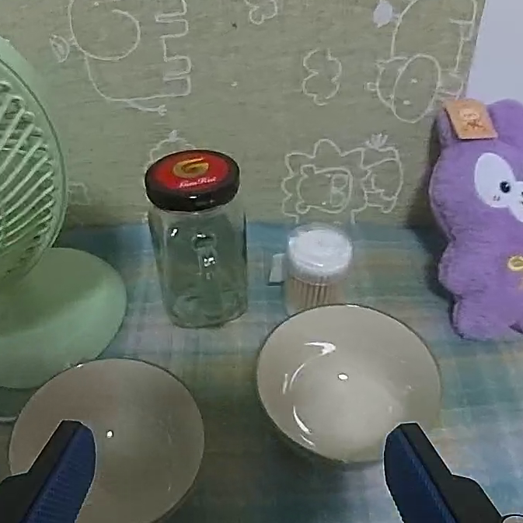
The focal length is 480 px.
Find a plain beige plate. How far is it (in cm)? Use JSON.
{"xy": [144, 419], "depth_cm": 31.7}
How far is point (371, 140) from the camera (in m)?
0.437
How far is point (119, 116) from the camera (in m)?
0.422
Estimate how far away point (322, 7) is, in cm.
34.5
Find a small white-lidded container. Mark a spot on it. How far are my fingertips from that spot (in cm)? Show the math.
Where the fingertips would meet: pixel (242, 436), depth ≈ 12.9 cm
Small white-lidded container: pixel (317, 254), depth ≈ 38.1 cm
Ahead = object depth - fingertip depth = 38.1 - 12.9 = 25.2 cm
Right of the fingertips ≈ 6.2 cm
Down from the fingertips ≈ -7.7 cm
Total distance = √(ahead² + right² + down²) = √(25.2² + 6.2² + (-7.7)²) = 27.1 cm
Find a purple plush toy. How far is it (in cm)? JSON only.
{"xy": [494, 187], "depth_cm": 36.3}
